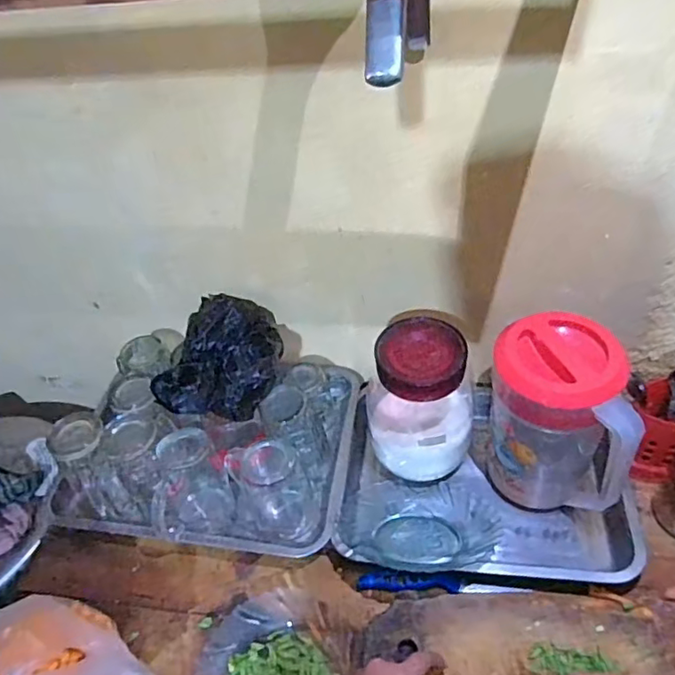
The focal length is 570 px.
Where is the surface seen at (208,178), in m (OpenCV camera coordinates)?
(-0.151, -0.186, 0.664)

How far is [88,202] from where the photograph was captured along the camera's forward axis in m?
0.72

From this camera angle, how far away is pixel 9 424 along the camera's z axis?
961 mm

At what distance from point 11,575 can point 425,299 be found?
2.158 feet

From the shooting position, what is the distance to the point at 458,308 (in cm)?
72.1

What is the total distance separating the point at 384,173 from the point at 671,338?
41.4cm

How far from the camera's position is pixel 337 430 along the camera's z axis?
2.617 ft

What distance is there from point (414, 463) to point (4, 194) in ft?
2.16

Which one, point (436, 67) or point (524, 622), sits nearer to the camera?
point (436, 67)

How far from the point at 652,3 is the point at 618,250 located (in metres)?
0.25

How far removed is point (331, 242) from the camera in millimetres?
706

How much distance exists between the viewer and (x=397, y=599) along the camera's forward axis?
634 mm

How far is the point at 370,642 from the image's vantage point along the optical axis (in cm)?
60.7

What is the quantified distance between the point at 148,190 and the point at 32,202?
0.20 metres

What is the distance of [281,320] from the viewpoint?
0.81 metres

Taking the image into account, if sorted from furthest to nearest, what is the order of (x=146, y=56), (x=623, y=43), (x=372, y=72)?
(x=146, y=56), (x=623, y=43), (x=372, y=72)

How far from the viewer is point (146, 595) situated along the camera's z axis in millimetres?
677

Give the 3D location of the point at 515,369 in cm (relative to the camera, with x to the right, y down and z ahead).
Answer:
(17.7, 3.2, 56.2)

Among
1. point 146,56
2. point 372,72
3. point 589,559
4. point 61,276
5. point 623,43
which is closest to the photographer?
point 372,72

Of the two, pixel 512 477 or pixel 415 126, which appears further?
pixel 512 477

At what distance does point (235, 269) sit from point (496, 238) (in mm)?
338

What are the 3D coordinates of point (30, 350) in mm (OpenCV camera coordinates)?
(-558, 23, 1030)

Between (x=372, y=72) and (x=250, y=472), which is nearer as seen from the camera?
(x=372, y=72)
